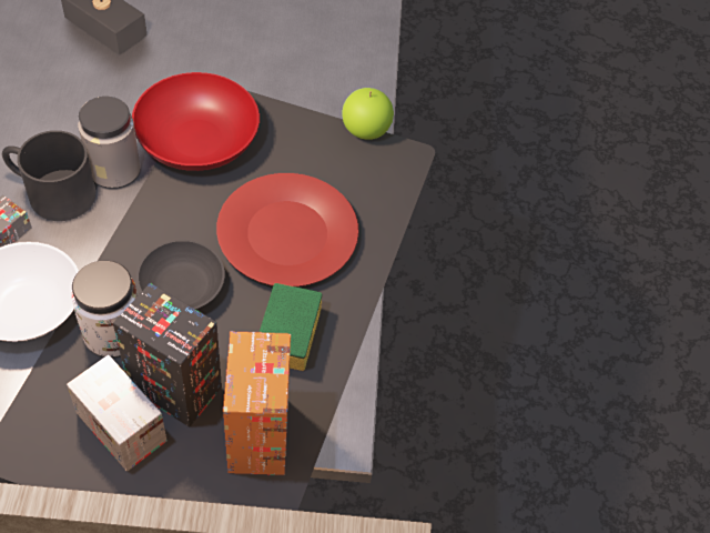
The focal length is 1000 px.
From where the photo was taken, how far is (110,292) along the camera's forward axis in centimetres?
117.4

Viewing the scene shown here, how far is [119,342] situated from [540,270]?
1.262 meters

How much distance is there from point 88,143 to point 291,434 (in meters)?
0.477

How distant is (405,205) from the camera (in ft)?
4.676

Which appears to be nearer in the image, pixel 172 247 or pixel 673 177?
pixel 172 247

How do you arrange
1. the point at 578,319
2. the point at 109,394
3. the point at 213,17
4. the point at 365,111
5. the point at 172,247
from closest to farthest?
the point at 109,394 < the point at 172,247 < the point at 365,111 < the point at 213,17 < the point at 578,319

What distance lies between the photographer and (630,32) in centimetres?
266.1

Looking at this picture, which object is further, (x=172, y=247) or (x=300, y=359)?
(x=172, y=247)

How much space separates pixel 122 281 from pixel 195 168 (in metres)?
0.258

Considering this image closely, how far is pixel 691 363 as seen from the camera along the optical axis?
2.087 meters

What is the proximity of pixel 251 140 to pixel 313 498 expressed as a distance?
29.95 inches

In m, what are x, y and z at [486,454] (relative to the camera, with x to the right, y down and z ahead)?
(0.255, 0.365, 1.935)

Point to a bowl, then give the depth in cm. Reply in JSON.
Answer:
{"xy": [33, 290], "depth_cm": 129.5}

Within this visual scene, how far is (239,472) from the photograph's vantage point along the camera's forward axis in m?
1.175

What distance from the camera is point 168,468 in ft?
3.856

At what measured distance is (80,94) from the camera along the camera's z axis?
1.501 metres

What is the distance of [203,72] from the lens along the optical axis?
1478 millimetres

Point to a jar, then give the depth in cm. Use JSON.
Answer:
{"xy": [109, 141], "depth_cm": 132.4}

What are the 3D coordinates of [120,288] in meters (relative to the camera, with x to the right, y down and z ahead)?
(-0.277, 0.026, 1.178)
